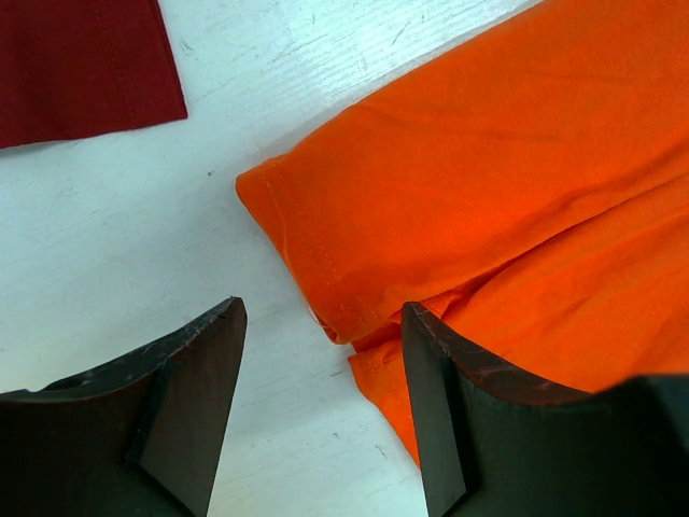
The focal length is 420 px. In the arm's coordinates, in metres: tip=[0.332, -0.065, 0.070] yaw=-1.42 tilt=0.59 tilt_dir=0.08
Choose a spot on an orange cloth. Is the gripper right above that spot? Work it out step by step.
Orange cloth: at (506, 189)
Going straight down, the gripper lands at: (321, 265)
Error right in the image: about 0.085 m
Error up in the image: about 0.035 m
Image right, in the arm's axes = (cos(yaw), sin(yaw)) = (cos(-1.42), sin(-1.42)) = (0.150, -0.989)
Image up, in the arm's axes = (-sin(yaw), cos(yaw)) = (0.989, 0.150)
Move = error right * image right + error up * image up = 0.085 * (0.150, -0.989) + 0.035 * (0.989, 0.150) = (0.047, -0.079) m
New position = tip + move = (0.332, -0.065) + (0.047, -0.079) = (0.379, -0.144) m
Distance to move = sqrt(0.047^2 + (-0.079)^2) = 0.092 m
Lined up (within 0.02 m)? 0.092 >= 0.02, so no
